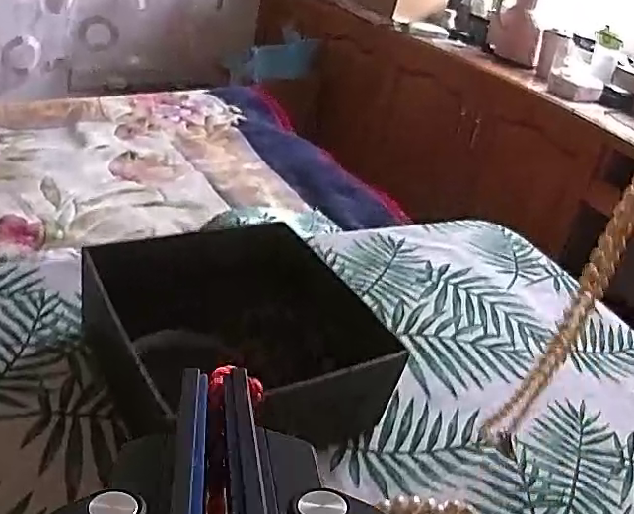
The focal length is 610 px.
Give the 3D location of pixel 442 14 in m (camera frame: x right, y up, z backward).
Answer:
(0.431, 0.782, -1.850)

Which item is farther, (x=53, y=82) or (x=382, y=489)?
(x=53, y=82)

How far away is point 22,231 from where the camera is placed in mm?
865

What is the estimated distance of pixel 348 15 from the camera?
1.901 meters

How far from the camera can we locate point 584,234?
1.410m

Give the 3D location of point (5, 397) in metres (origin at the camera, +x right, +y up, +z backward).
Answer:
(-0.155, -0.073, -0.273)

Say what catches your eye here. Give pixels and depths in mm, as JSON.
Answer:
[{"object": "black box", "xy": [245, 325], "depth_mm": 353}]

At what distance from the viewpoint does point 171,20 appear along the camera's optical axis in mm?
2072

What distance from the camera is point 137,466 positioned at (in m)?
0.092

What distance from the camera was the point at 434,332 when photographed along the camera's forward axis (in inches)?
16.09

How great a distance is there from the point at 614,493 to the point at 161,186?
95.8cm

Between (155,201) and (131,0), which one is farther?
(131,0)

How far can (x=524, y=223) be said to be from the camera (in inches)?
59.76

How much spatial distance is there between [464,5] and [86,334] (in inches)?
74.64

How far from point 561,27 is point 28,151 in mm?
1486

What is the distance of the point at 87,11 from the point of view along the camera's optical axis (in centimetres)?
188.9

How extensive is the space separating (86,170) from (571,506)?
1.048m

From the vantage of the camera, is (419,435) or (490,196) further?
(490,196)
